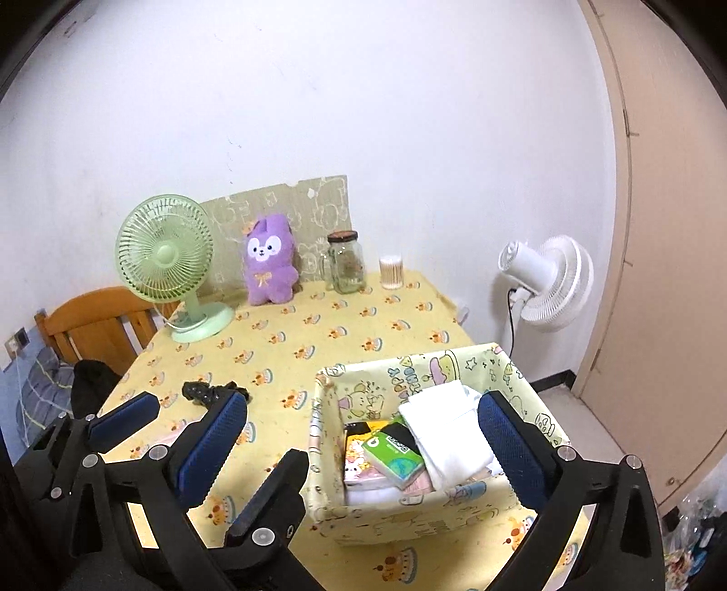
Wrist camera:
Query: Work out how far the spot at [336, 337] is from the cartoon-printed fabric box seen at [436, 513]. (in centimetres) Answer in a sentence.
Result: Measured in 3D, the distance from the spot at [336, 337] to the cartoon-printed fabric box seen at [436, 513] is 38.5 cm.
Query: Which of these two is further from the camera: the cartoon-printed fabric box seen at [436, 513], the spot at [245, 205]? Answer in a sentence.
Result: Depth comparison of the cartoon-printed fabric box seen at [436, 513] and the spot at [245, 205]: the farther is the spot at [245, 205].
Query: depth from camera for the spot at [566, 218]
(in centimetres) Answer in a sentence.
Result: Relative to the camera, the spot at [566, 218] sits at a depth of 76.3 cm.
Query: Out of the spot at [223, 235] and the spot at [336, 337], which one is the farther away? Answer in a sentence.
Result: When the spot at [223, 235] and the spot at [336, 337] are compared by camera distance, the farther is the spot at [223, 235].
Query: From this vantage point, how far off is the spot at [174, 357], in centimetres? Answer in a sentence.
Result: Relative to the camera, the spot at [174, 357] sits at a depth of 49.7 cm.
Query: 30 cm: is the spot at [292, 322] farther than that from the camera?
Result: Yes
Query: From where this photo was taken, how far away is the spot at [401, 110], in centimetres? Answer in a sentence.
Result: In camera coordinates, the spot at [401, 110] has a depth of 59.0 cm.
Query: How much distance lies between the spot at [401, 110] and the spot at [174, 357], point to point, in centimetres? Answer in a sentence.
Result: The real-world distance between the spot at [401, 110] and the spot at [174, 357] is approximately 80.7 cm.
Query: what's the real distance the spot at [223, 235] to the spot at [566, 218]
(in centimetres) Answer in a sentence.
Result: The direct distance between the spot at [223, 235] and the spot at [566, 218] works out to 112.6 cm.
